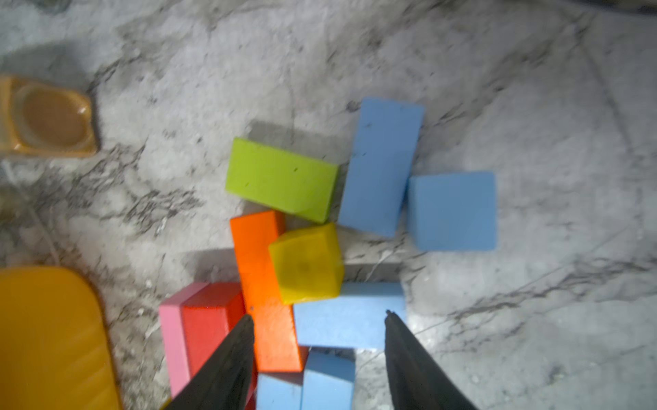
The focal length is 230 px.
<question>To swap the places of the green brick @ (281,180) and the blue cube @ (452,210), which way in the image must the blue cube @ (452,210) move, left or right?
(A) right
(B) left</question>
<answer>B</answer>
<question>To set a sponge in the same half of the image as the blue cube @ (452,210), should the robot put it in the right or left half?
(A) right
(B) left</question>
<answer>A</answer>
